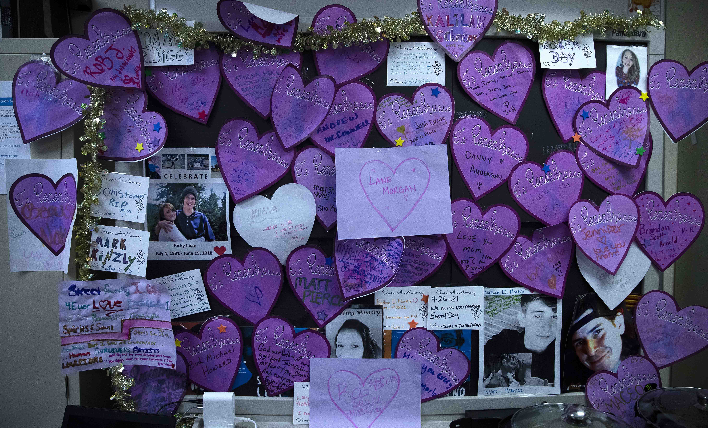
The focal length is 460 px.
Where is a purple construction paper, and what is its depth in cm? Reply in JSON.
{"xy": [102, 52], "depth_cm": 111.2}
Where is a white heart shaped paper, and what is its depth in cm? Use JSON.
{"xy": [277, 220], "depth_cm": 118.2}
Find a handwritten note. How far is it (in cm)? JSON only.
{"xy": [456, 308], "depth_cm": 120.8}
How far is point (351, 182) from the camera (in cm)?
116.0
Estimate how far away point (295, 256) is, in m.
1.184
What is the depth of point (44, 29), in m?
1.397
